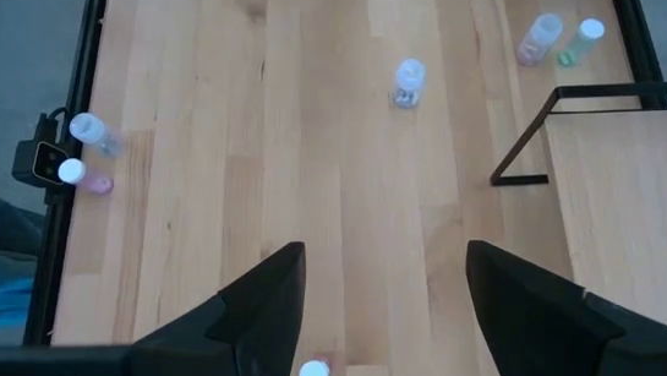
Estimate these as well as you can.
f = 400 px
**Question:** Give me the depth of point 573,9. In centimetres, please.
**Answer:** 52.9

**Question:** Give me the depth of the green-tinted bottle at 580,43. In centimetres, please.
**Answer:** 46.3

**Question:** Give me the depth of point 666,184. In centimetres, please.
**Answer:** 30.7

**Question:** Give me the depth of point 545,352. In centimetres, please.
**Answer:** 7.0

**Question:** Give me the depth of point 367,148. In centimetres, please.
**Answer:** 49.0

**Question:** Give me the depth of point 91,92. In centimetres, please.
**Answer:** 54.6

